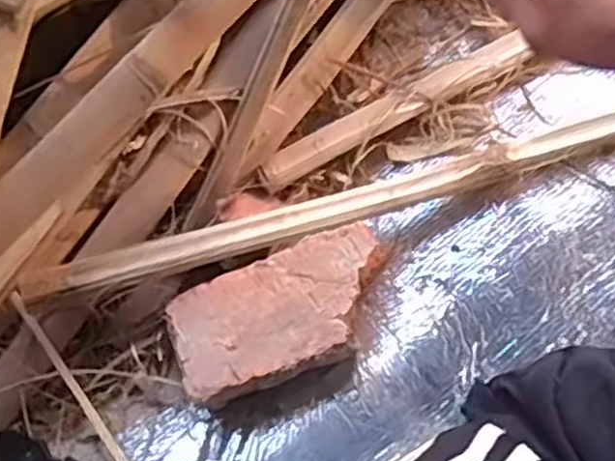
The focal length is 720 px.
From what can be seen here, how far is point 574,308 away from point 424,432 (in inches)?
5.41

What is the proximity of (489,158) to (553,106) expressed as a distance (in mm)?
84

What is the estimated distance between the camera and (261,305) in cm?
49.0

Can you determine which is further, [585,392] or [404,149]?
[404,149]

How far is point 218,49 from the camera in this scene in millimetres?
521

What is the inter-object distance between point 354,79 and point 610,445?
345 millimetres

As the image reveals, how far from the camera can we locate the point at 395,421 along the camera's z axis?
0.50 metres

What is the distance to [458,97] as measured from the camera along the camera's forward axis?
541 mm

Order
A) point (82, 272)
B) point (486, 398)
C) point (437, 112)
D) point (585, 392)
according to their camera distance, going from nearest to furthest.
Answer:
point (585, 392), point (486, 398), point (82, 272), point (437, 112)

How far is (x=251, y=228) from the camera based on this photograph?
0.50 m

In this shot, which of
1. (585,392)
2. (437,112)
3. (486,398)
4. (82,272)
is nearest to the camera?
(585,392)

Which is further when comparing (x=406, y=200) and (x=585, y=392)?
(x=406, y=200)

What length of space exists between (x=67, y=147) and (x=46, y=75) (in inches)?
2.91

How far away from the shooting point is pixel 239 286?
496 mm

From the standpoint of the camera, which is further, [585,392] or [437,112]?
[437,112]

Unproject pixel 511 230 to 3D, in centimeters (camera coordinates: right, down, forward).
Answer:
(14.7, 0.0, 52.4)

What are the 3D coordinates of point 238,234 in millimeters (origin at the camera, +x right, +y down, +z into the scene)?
(-48, 3, 501)

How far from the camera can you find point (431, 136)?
1.793ft

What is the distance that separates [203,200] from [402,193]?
143 millimetres

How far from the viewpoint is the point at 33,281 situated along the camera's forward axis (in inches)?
18.71

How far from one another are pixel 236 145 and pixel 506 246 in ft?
0.68

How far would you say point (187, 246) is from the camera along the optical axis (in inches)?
19.59

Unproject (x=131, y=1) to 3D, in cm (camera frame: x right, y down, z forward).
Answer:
(-12.2, -16.0, 50.3)
